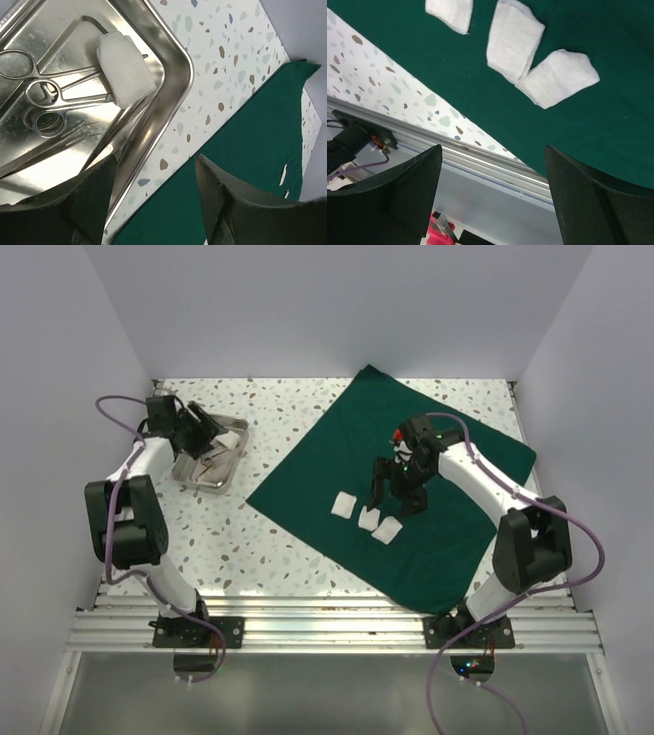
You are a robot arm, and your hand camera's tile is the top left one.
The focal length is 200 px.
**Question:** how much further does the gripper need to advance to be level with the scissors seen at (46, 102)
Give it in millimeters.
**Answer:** Around 55mm to go.

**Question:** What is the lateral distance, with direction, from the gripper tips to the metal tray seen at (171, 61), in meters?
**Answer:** Looks like 0.015m right.

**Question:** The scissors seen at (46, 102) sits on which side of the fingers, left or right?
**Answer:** The scissors seen at (46, 102)? left.

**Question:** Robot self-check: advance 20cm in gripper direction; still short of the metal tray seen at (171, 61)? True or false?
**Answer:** False.

